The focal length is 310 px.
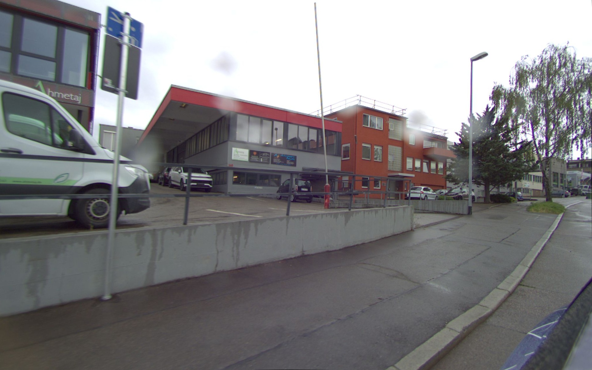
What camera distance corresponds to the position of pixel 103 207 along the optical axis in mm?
5285

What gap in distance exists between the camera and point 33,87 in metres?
4.77

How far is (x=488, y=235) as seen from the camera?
928cm

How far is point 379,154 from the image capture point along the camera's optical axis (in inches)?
1313

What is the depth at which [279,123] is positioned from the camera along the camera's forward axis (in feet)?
82.4

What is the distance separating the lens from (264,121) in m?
25.9

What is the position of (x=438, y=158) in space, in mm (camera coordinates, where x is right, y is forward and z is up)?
(20795, 43521, 3077)

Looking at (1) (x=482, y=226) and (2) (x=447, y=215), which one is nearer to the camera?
(1) (x=482, y=226)

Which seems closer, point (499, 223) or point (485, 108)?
point (499, 223)

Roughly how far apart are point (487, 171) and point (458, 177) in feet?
15.2

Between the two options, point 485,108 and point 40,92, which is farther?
point 485,108

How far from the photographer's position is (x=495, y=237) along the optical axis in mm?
8840

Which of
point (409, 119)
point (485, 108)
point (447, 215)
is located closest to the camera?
point (447, 215)

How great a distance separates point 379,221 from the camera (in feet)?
25.9

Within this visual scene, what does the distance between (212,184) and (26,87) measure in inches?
761

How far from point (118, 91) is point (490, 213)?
18.4 meters

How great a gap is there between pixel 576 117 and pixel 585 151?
3.15 meters

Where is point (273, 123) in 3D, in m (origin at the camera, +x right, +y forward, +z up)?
(-1.40, 22.64, 4.16)

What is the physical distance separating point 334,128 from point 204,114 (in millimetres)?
10658

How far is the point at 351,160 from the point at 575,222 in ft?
64.0

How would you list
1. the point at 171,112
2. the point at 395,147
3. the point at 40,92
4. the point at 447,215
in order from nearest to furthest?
the point at 40,92 < the point at 447,215 < the point at 171,112 < the point at 395,147

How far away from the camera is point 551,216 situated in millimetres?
16401

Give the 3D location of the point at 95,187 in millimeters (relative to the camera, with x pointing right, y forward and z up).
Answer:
(-3354, 5228, -105)
